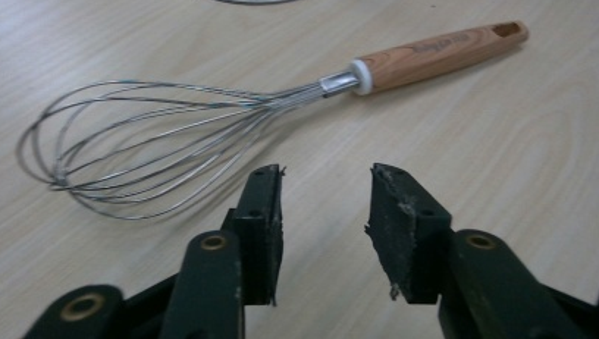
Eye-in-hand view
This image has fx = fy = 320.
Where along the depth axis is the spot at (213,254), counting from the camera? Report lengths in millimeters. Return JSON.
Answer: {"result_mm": 64}
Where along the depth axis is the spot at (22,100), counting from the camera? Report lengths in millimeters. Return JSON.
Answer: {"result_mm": 174}
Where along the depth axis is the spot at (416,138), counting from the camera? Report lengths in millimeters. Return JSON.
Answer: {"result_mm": 169}
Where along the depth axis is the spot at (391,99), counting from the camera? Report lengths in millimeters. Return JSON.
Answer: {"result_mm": 182}
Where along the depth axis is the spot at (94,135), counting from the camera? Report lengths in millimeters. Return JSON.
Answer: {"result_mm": 164}
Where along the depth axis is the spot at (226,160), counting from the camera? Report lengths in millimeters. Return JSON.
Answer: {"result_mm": 160}
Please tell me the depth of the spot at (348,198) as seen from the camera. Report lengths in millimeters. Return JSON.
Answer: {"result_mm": 152}
